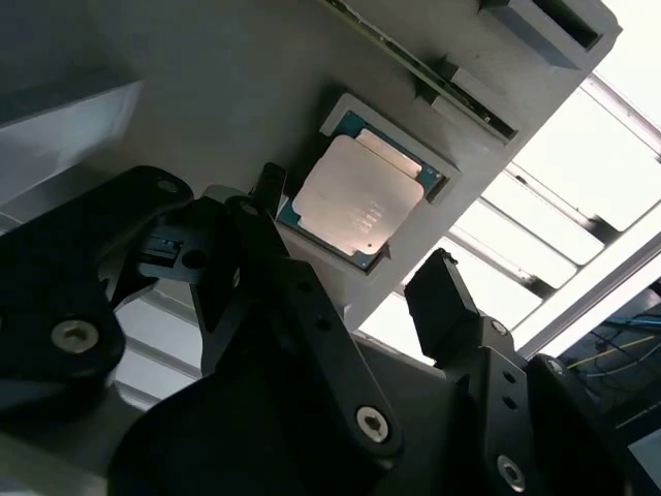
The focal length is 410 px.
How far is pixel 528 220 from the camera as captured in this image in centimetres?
19.2

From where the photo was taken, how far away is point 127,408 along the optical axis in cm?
6.1

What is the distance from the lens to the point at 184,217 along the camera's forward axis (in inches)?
3.89

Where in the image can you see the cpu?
(356, 197)

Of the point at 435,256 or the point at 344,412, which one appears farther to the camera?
the point at 435,256

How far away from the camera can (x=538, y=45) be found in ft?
0.462

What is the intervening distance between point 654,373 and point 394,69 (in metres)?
1.661

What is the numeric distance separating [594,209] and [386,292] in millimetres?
105

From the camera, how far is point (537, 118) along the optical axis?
163mm

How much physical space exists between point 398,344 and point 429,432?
6.33 inches

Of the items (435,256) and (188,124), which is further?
(188,124)

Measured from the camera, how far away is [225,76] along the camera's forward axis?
0.519 feet

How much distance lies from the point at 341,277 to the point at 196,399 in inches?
5.58

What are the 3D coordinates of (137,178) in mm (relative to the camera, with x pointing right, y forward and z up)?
(-47, 100, 17)

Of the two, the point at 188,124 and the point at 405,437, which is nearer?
the point at 405,437

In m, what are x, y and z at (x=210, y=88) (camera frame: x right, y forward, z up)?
(-0.047, 0.160, 0.062)

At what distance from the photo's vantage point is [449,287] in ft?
0.419

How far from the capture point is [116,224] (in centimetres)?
8.2
